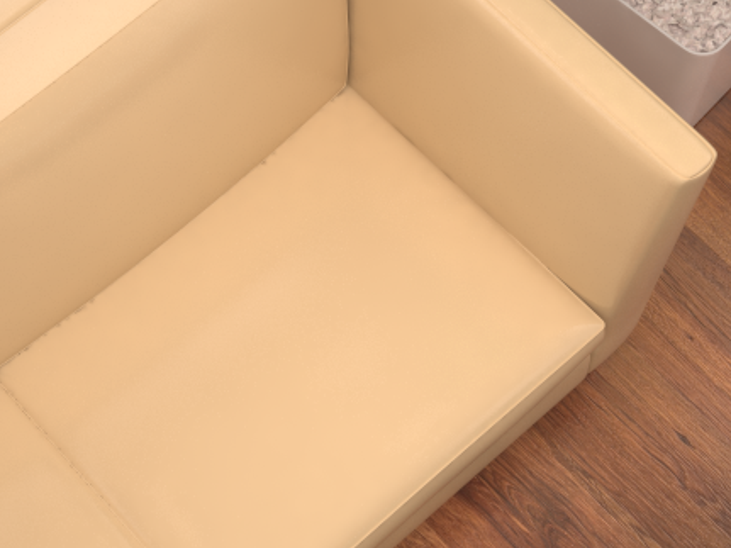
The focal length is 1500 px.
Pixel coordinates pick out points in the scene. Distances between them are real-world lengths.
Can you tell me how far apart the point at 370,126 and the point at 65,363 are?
0.63 meters

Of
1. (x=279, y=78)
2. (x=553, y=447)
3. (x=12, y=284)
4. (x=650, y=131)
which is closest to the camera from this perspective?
(x=650, y=131)

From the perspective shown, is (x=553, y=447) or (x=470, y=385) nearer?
(x=470, y=385)

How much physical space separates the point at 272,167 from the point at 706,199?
0.90m

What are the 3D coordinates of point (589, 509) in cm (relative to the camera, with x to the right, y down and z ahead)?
(39, 42, 263)

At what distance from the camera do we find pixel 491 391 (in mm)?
2274

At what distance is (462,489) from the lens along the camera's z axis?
8.67ft

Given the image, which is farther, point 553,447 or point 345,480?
point 553,447

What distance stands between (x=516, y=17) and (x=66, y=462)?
0.93 metres

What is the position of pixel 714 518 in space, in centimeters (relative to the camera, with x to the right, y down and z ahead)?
(61, 43, 262)

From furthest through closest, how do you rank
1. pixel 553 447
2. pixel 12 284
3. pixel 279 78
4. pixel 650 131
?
1. pixel 553 447
2. pixel 279 78
3. pixel 12 284
4. pixel 650 131

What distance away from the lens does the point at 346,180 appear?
243cm

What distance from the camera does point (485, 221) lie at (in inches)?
94.8

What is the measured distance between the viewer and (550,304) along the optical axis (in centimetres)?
234

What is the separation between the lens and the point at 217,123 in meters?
2.26

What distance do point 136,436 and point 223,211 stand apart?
0.40 metres

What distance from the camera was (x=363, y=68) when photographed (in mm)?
2455

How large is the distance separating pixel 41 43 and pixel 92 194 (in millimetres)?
231

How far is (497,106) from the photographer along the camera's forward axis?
221 cm

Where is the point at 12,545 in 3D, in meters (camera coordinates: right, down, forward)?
(-0.53, 0.40, 2.18)

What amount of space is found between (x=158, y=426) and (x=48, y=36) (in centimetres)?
60

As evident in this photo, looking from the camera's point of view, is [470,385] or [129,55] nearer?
[129,55]

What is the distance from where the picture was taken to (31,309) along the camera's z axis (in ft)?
7.38
